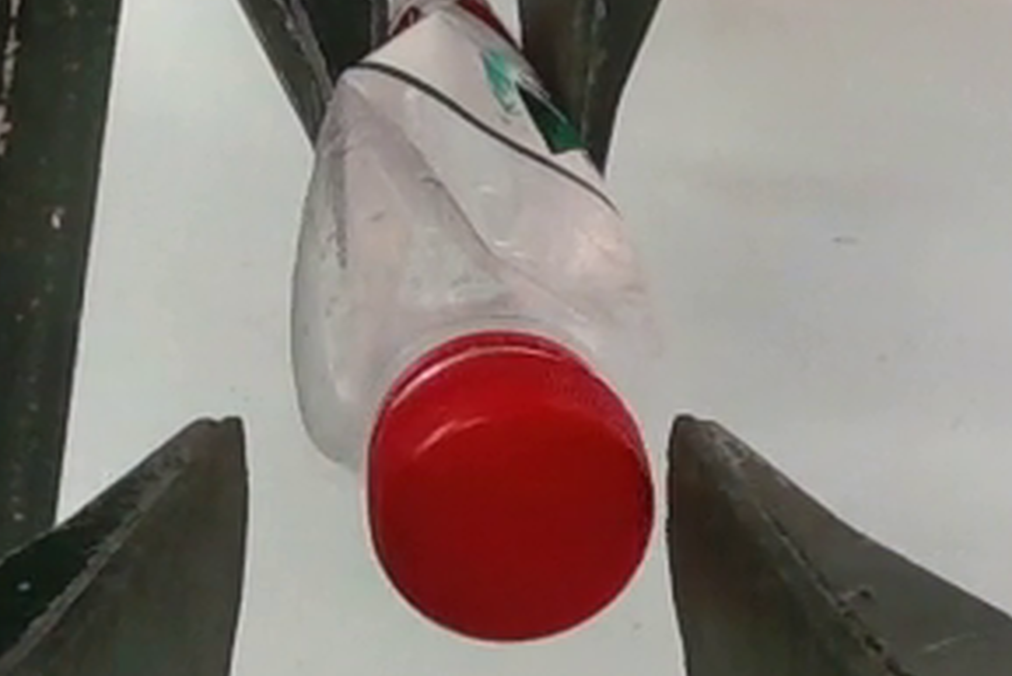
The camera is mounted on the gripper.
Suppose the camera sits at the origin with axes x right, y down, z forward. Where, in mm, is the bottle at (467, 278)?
(0, -1, 188)
